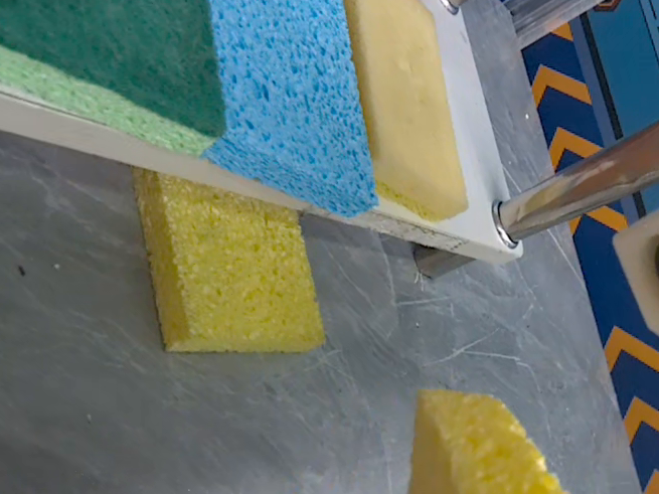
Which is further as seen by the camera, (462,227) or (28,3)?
(462,227)

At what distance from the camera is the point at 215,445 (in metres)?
0.29

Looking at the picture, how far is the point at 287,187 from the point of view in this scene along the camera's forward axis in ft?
0.90

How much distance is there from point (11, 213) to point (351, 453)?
0.564 ft

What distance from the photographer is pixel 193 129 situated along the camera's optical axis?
0.777 ft

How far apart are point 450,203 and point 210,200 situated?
0.360ft

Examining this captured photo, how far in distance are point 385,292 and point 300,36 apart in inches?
6.62

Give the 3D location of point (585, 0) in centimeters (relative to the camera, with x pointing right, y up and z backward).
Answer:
(31.2, 28.2, -82.2)

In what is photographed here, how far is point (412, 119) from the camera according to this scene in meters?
0.34

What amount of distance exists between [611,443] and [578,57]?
45.6cm

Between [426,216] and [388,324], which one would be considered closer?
[426,216]

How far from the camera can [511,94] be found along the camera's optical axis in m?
0.73

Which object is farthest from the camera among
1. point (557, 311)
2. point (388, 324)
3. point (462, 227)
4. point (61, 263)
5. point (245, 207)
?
point (557, 311)

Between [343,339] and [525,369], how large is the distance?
0.702 ft

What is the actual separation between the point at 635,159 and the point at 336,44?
17.8 cm

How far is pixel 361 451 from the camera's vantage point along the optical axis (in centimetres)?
35.2

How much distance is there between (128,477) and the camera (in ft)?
0.86

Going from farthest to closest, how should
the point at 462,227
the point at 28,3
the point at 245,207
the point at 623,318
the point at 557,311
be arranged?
the point at 623,318, the point at 557,311, the point at 462,227, the point at 245,207, the point at 28,3

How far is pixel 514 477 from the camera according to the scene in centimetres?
9.6

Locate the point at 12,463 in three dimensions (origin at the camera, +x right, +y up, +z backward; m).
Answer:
(-0.095, -0.065, -0.240)

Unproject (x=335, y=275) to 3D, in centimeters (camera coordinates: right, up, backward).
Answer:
(0.6, -1.6, -39.2)

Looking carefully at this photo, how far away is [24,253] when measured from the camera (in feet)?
0.90

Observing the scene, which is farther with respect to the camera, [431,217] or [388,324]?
[388,324]
